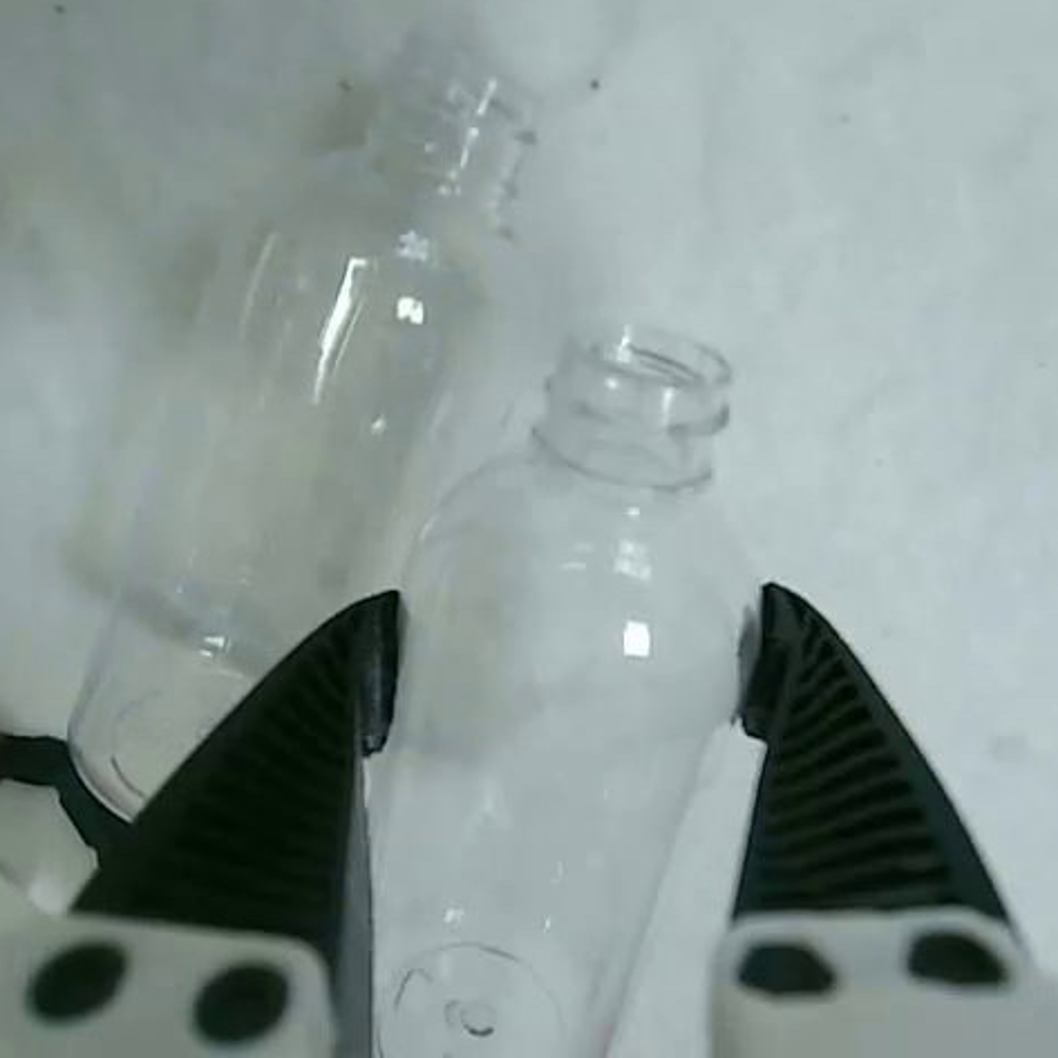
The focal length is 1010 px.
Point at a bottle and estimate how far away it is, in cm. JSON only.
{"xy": [323, 354], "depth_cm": 16.5}
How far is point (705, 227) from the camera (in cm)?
16.2
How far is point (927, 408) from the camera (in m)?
0.18
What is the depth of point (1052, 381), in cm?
17.6
